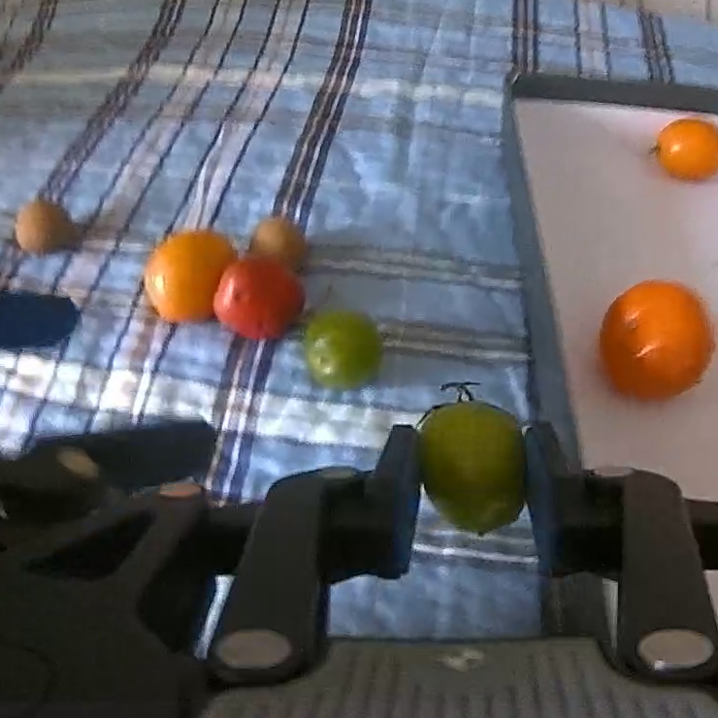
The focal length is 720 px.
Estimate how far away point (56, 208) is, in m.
0.276
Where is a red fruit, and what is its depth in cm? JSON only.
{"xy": [258, 302], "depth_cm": 24.1}
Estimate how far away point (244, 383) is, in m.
0.241
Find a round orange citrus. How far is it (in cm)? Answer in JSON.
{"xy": [657, 332], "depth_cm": 22.1}
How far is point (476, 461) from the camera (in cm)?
13.1
